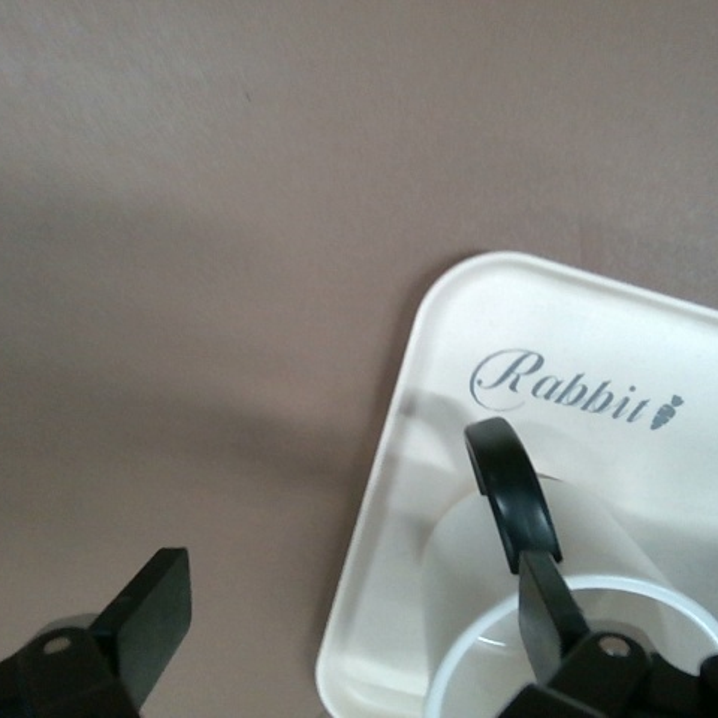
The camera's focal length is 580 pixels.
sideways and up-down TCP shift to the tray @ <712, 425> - right: 14.2 centimetres; up: 3.1 centimetres
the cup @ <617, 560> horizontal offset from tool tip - right: 7.8 centimetres
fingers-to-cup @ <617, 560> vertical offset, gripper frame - up: 0.4 centimetres
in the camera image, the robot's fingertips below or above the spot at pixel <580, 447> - below
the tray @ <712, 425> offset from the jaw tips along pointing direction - 7.6 centimetres
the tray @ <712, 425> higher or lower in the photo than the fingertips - higher
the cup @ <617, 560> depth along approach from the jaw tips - 0.8 centimetres
